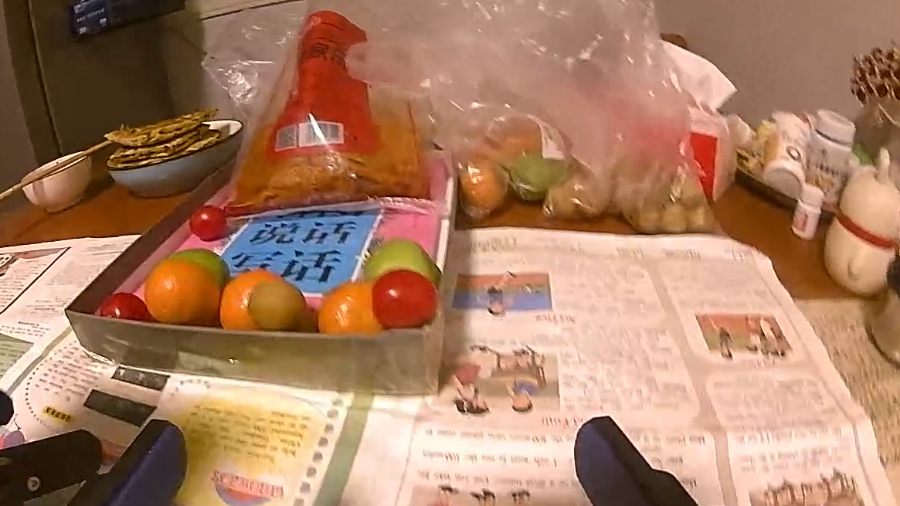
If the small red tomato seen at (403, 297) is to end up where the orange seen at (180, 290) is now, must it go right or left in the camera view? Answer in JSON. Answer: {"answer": "left"}
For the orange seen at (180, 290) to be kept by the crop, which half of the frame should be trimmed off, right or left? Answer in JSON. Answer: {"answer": "right"}
